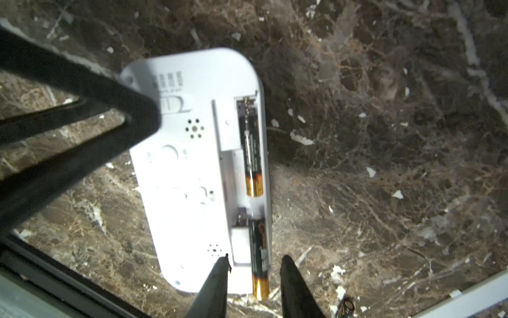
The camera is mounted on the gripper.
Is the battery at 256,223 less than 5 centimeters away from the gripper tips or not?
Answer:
yes
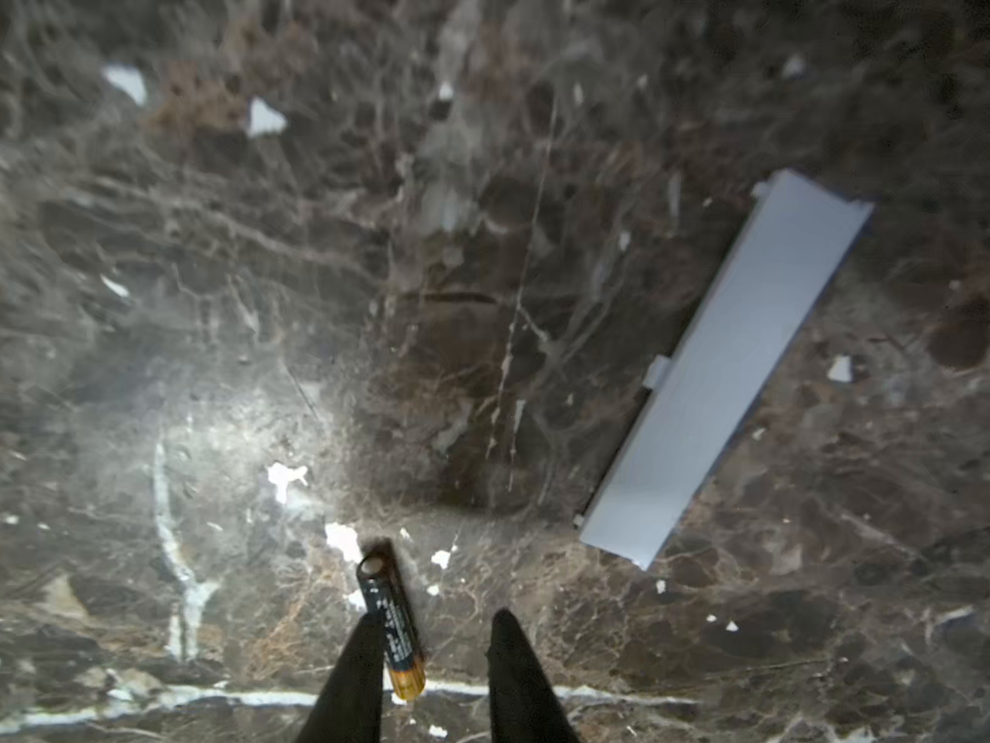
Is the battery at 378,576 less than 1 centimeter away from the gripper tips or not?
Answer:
no
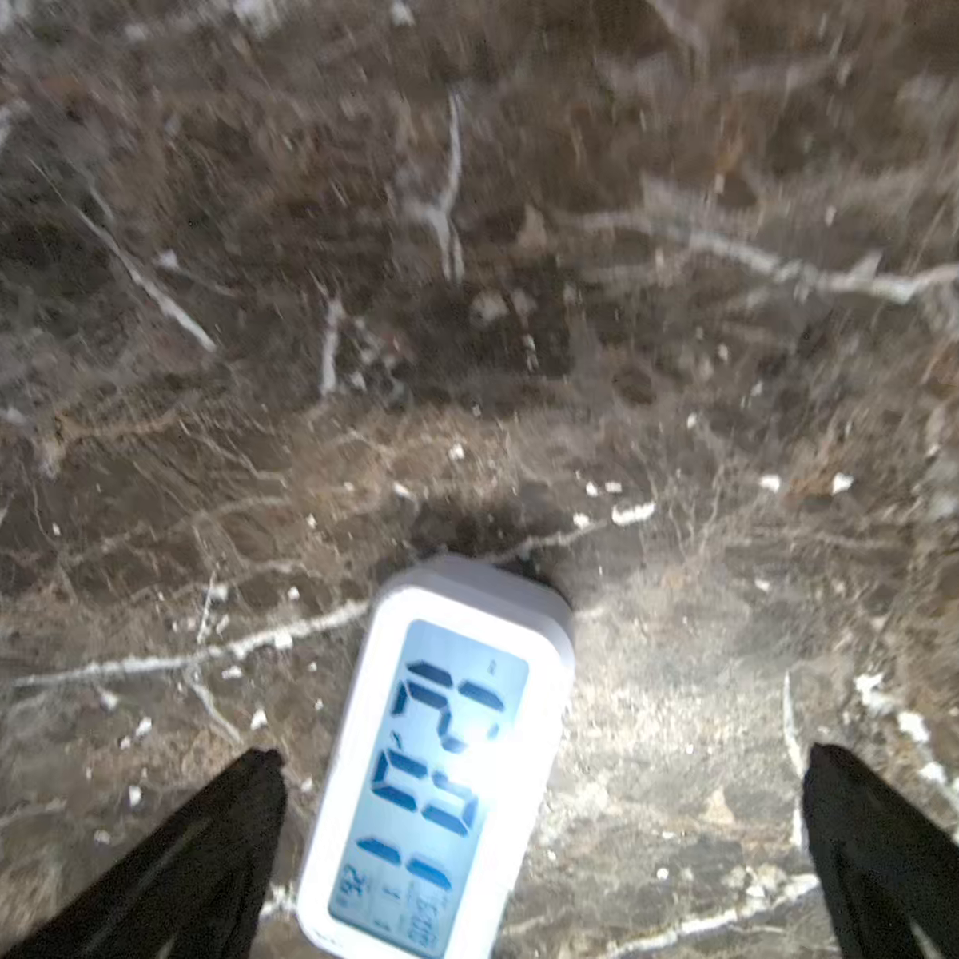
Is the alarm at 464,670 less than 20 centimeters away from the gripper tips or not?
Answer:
yes
